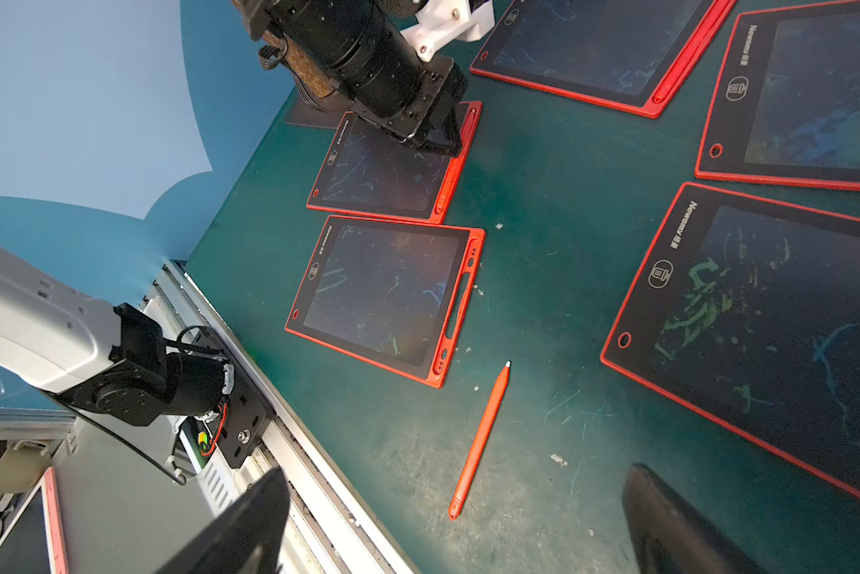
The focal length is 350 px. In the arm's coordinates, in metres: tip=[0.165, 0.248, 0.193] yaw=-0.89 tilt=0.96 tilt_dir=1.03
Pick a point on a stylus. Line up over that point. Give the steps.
Stylus: pixel (505, 373)
Where the gripper would land: (566, 471)
Error right in the picture: about -0.040 m
Error up in the picture: about 0.067 m
Picture right, in the arm's axes = (cos(yaw), sin(yaw)) = (cos(-0.89), sin(-0.89)) = (0.629, -0.777)
Picture up, in the arm's axes = (-sin(yaw), cos(yaw)) = (0.777, 0.629)
Move = error right * picture right + error up * picture up = -0.040 * (0.629, -0.777) + 0.067 * (0.777, 0.629) = (0.027, 0.073) m
Target = tip + move = (0.165, 0.248) + (0.027, 0.073) = (0.192, 0.321) m
Length of the move = sqrt(0.027^2 + 0.073^2) = 0.078 m
Lined up to begin with (within 0.02 m)? 0.078 >= 0.02, so no
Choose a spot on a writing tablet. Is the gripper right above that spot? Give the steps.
Writing tablet: pixel (778, 321)
Where the gripper would land: (566, 471)
Error right in the picture: about 0.140 m
Error up in the picture: about 0.082 m
Picture right, in the arm's axes = (cos(yaw), sin(yaw)) = (cos(-0.89), sin(-0.89)) = (0.629, -0.777)
Picture up, in the arm's axes = (-sin(yaw), cos(yaw)) = (0.777, 0.629)
Move = error right * picture right + error up * picture up = 0.140 * (0.629, -0.777) + 0.082 * (0.777, 0.629) = (0.152, -0.057) m
Target = tip + move = (0.165, 0.248) + (0.152, -0.057) = (0.317, 0.191) m
Length of the move = sqrt(0.152^2 + (-0.057)^2) = 0.162 m
Lined up (within 0.02 m)? 0.162 >= 0.02, so no
